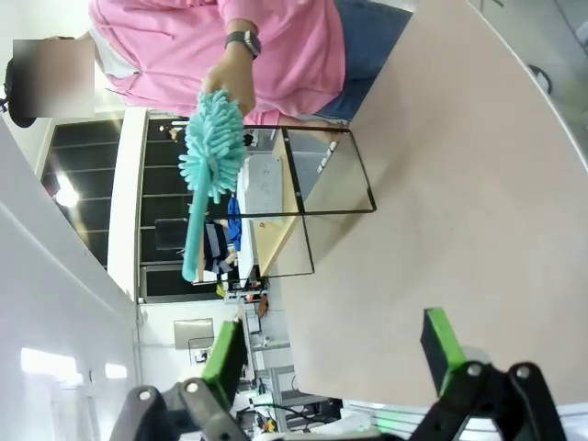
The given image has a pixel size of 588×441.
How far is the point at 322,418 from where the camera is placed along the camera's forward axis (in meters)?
2.207

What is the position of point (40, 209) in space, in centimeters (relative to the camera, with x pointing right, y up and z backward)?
(-243.7, 19.3, -268.8)

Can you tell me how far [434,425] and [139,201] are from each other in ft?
18.613

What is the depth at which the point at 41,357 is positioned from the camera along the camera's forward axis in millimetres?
2262

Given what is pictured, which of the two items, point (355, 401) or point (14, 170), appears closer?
point (355, 401)

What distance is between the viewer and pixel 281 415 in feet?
7.065

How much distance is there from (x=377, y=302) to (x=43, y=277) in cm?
321.5

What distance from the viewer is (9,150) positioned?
207.2 cm

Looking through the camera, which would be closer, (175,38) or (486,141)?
(486,141)

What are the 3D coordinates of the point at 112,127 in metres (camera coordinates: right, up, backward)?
(-3.055, 1.793, -5.147)

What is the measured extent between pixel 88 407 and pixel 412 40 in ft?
13.662

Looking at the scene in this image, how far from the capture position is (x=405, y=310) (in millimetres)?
563

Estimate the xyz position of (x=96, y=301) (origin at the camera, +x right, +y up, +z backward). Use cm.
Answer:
(-256.8, -97.6, -393.7)

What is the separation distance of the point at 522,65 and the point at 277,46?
0.465 meters

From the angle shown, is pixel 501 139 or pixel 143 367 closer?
pixel 501 139

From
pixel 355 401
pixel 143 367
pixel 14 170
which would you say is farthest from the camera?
pixel 143 367

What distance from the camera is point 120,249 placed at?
4.787m

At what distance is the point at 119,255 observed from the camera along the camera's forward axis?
4762 mm

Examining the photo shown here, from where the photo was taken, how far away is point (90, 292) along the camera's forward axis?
12.459 feet

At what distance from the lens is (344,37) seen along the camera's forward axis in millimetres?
662

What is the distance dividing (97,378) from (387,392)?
161.59 inches

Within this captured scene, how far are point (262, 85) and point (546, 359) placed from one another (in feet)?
2.237

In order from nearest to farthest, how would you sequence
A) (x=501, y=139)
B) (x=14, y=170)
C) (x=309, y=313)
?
(x=501, y=139) < (x=309, y=313) < (x=14, y=170)
